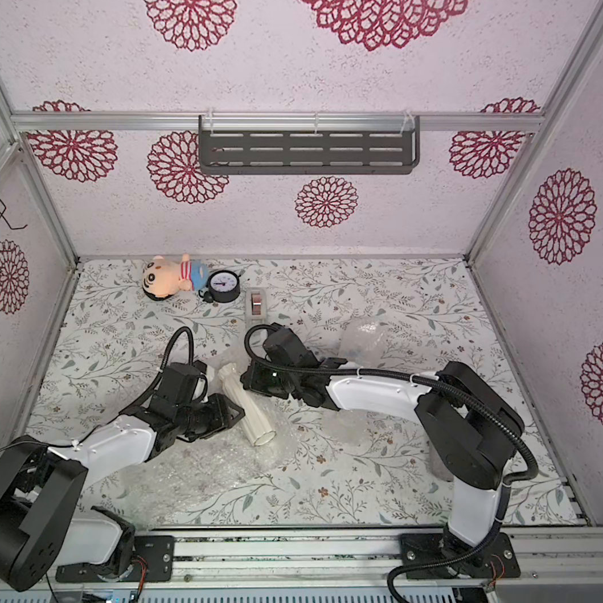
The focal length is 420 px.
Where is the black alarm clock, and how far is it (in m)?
(222, 286), 1.137 m
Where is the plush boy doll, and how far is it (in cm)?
(161, 279), 108.3 cm
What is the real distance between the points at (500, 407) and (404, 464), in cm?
40.4
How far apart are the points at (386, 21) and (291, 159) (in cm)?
31.1
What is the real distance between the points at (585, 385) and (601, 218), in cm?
33.9
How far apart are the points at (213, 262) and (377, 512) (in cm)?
75.2
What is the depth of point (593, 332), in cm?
84.8
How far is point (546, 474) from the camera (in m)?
0.856
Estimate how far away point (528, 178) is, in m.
1.040
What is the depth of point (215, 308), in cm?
112.7
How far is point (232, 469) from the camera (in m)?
0.849
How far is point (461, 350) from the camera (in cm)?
104.3
